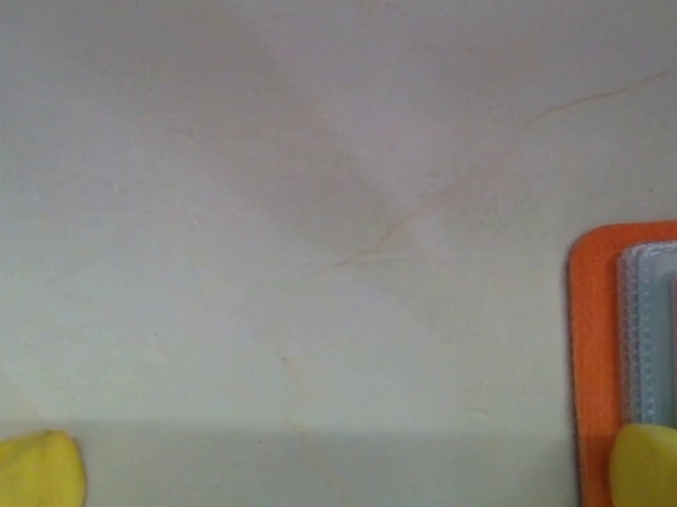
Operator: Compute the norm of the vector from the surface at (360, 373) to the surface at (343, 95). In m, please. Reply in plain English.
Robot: Looks like 0.05 meters.
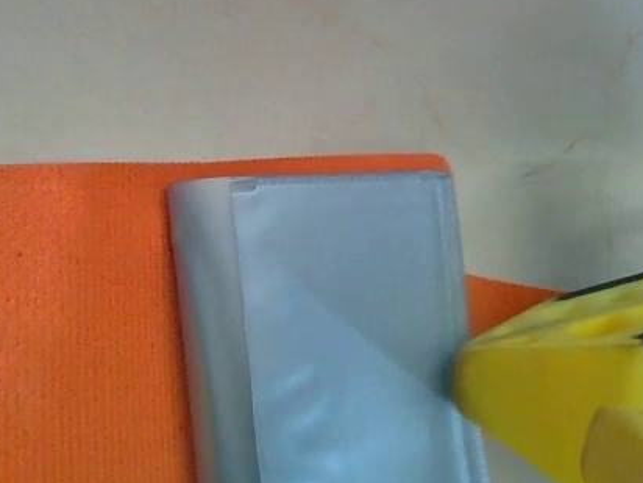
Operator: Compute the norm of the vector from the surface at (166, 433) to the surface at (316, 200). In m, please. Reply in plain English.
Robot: Looks like 0.05 meters.
